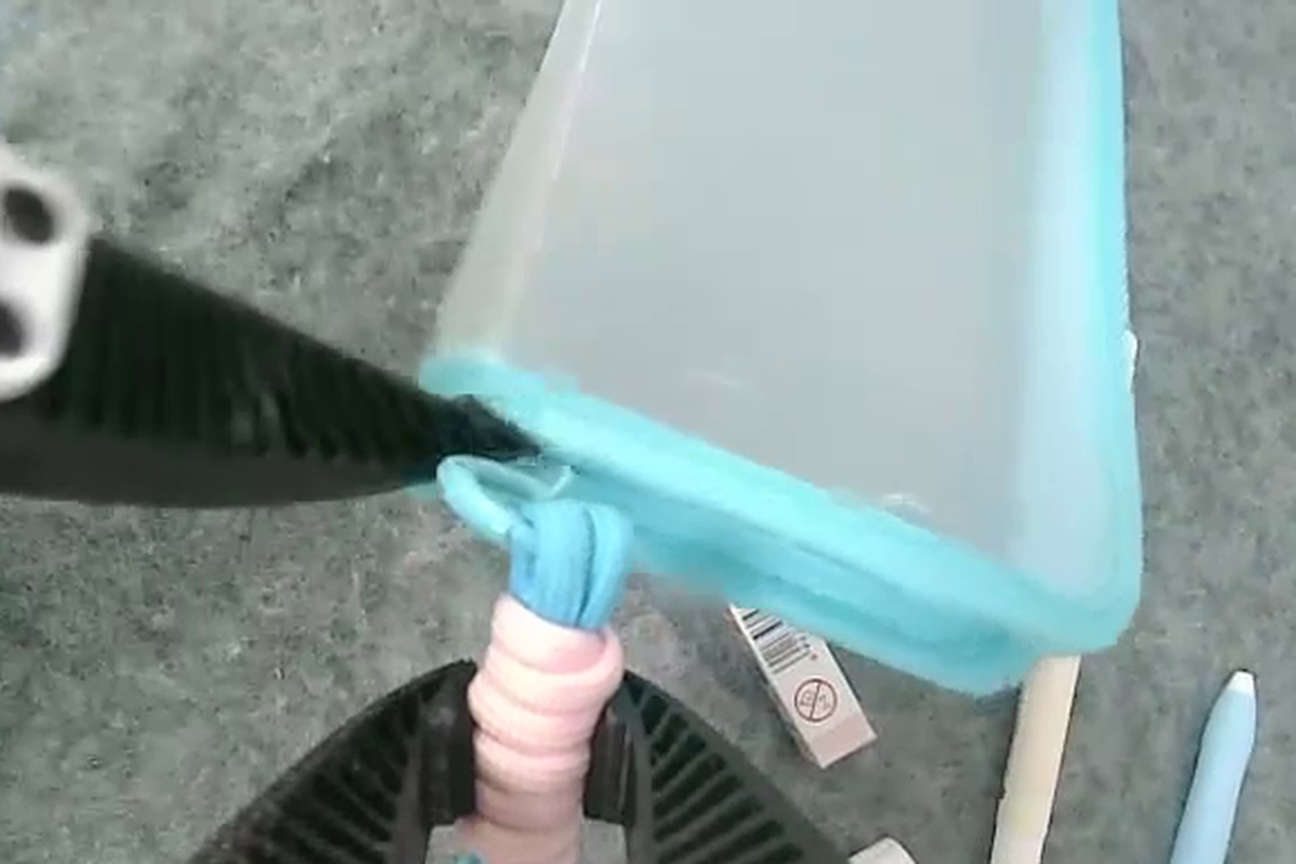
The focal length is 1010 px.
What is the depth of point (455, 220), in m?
0.241
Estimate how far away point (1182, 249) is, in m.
0.270
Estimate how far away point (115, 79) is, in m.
0.231
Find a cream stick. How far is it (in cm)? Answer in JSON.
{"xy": [1037, 773], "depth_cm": 25.7}
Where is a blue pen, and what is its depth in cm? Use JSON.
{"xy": [1198, 829], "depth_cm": 26.3}
